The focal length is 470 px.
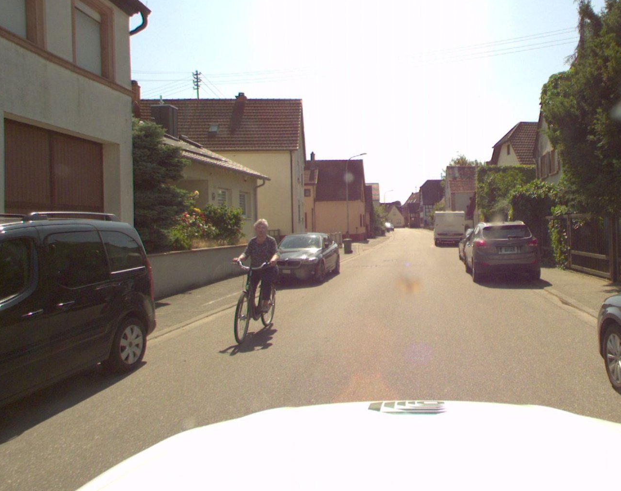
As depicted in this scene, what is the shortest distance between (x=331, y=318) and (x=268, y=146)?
2390 cm

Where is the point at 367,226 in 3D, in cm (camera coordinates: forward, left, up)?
(5964, -769, 237)

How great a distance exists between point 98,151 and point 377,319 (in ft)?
22.6

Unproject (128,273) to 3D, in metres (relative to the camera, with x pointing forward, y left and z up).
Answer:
(6.04, 2.06, -0.30)

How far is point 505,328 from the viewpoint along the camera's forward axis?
22.0 ft

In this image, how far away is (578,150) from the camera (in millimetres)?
9219

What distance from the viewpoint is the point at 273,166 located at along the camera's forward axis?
30.7 m

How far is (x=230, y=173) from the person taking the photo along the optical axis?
22421mm

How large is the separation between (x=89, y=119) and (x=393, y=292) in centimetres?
707

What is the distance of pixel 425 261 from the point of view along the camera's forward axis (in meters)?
20.1

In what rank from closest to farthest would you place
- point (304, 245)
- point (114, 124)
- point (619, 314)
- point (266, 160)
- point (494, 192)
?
point (619, 314)
point (114, 124)
point (304, 245)
point (494, 192)
point (266, 160)

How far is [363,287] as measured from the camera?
12313 mm

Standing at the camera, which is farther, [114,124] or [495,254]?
[495,254]

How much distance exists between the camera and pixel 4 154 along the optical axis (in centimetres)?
802

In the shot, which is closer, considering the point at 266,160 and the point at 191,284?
the point at 191,284

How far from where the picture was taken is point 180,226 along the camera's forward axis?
14.0 m

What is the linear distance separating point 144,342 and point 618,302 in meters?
5.37

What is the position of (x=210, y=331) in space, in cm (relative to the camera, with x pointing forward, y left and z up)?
(807, 152, -136)

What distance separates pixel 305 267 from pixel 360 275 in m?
2.64

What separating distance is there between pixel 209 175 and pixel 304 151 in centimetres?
1786

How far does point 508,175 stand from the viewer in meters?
25.3

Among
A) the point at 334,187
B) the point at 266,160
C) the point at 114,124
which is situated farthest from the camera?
the point at 334,187
